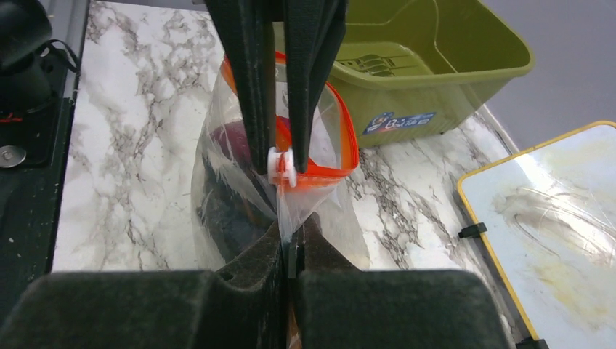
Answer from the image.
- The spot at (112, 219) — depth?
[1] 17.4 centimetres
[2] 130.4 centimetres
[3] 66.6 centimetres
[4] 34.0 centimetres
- [4]
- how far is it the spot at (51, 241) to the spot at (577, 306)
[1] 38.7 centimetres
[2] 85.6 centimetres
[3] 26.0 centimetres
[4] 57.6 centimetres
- [4]
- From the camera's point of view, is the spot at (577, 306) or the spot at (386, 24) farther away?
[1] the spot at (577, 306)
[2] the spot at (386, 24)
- [2]
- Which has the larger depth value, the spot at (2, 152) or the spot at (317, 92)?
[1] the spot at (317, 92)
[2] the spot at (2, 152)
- [2]
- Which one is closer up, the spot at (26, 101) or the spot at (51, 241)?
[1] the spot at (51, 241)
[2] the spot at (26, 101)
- [1]
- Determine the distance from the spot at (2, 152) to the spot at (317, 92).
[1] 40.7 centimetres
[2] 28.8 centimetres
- [1]
